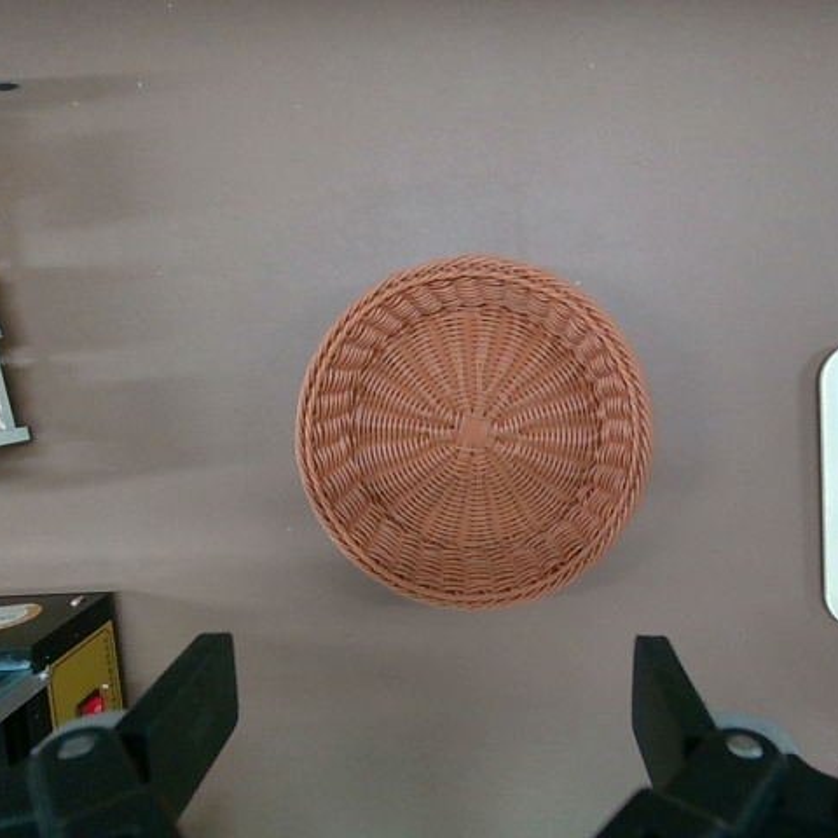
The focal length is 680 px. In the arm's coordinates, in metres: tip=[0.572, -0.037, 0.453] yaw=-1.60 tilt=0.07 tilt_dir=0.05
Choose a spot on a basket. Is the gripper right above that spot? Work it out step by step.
Basket: pixel (475, 419)
Spot straight below the gripper: (476, 439)
Error right in the picture ≈ 0.000 m
Error up in the picture ≈ 0.017 m
Picture right, in the arm's axes = (cos(yaw), sin(yaw)) = (cos(-1.60), sin(-1.60)) = (-0.029, -1.000)
Picture up, in the arm's axes = (-sin(yaw), cos(yaw)) = (1.000, -0.029)
Move = error right × picture right + error up × picture up = 0.000 × (-0.029, -1.000) + 0.017 × (1.000, -0.029) = (0.017, 0.000) m
New position = tip + move = (0.572, -0.037) + (0.017, 0.000) = (0.589, -0.037) m
Length of the move = √(0.017² + 0.000²) = 0.017 m
Lined up (within 0.02 m)? 0.017 < 0.02, so yes
